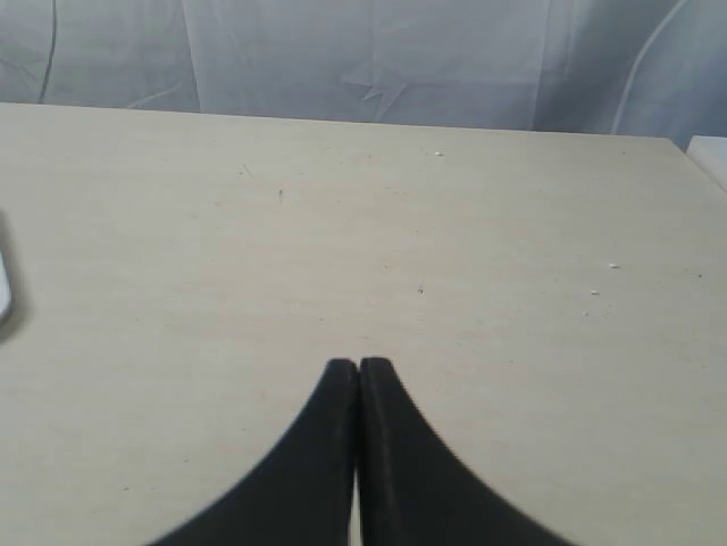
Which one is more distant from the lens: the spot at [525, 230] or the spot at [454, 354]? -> spot at [525, 230]
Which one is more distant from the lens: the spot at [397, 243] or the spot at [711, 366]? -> spot at [397, 243]
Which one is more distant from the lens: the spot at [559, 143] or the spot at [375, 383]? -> spot at [559, 143]
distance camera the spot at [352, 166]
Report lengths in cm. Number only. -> 59.2
